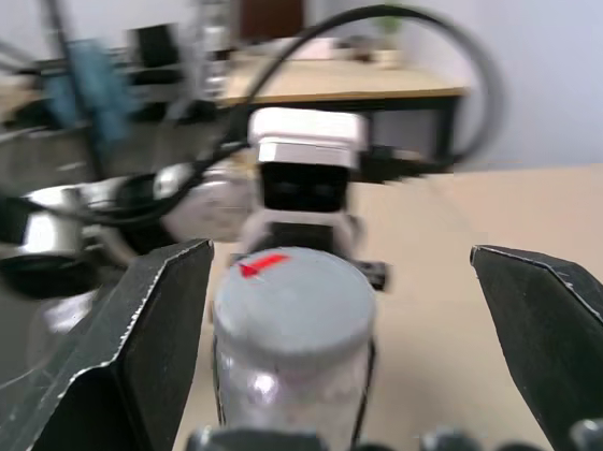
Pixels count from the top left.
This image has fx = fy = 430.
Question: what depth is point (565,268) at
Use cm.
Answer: 7.4 cm

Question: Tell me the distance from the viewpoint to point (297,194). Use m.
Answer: 0.192 m

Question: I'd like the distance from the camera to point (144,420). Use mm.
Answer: 63 mm

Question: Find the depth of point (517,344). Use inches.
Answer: 3.3 in

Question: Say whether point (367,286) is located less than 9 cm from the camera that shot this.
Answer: no

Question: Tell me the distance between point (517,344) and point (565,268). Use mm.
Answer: 19 mm

